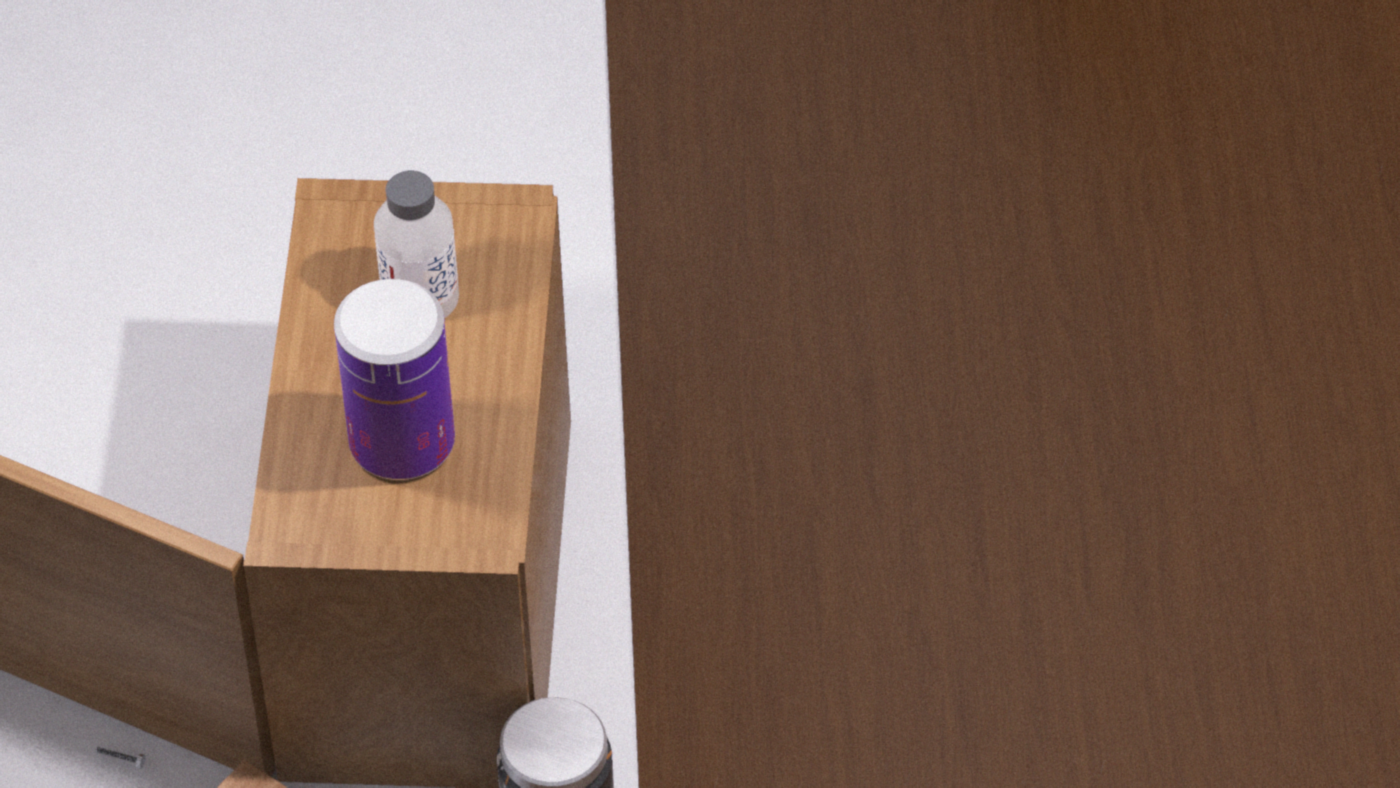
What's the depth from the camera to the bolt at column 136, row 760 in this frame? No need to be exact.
2.9m

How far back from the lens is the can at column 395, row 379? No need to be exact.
2.7m

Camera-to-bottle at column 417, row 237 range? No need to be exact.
2.8m

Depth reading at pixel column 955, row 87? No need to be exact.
4.5m

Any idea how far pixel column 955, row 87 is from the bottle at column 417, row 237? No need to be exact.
1.8m

